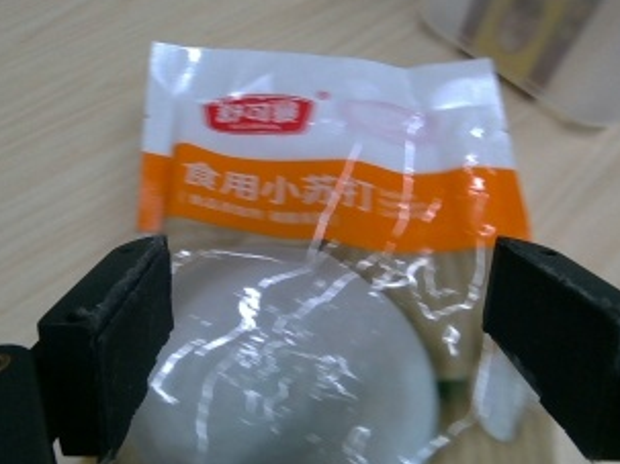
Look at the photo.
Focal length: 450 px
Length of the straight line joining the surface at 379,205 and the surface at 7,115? 7.8 inches.
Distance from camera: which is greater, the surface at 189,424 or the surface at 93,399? The surface at 189,424.
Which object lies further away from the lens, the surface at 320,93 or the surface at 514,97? The surface at 514,97.
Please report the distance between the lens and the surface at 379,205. 6.6 inches.
